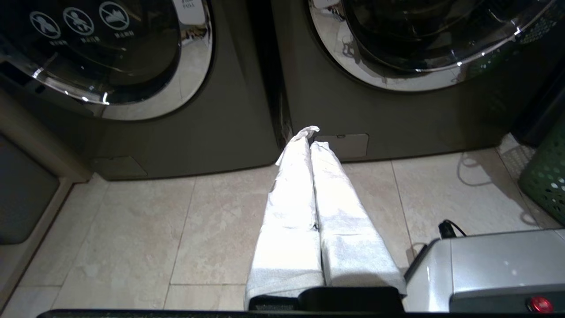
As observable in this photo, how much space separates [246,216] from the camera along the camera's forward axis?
918 mm

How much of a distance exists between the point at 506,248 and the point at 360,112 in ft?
1.469

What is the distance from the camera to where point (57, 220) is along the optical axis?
1005mm

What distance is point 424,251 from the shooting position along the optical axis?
0.555 m

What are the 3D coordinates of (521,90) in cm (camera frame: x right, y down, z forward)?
(63.2, -19.2, 75.0)

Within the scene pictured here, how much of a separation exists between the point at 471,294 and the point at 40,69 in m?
1.006

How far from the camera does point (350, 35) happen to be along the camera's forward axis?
609 millimetres

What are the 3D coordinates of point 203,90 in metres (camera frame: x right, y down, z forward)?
(-0.198, -0.183, 0.721)

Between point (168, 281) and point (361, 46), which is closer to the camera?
point (361, 46)

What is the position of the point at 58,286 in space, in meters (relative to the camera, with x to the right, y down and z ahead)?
(-0.678, 0.375, 0.862)

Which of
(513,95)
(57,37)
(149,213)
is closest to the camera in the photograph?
(57,37)

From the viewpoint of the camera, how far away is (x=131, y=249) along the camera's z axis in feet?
2.960

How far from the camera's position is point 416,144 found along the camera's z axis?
0.899 m

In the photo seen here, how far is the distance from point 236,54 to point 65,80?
0.422 metres

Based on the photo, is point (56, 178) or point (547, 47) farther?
point (56, 178)

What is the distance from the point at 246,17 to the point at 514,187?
2.944 feet

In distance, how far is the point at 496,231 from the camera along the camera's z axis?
2.559ft

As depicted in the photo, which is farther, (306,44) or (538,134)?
(538,134)

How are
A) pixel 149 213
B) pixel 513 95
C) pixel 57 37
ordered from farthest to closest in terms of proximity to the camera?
pixel 149 213, pixel 513 95, pixel 57 37

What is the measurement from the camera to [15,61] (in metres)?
0.634

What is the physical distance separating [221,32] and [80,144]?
0.590 meters

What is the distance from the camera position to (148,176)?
3.299 ft

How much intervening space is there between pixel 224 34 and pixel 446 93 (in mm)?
577
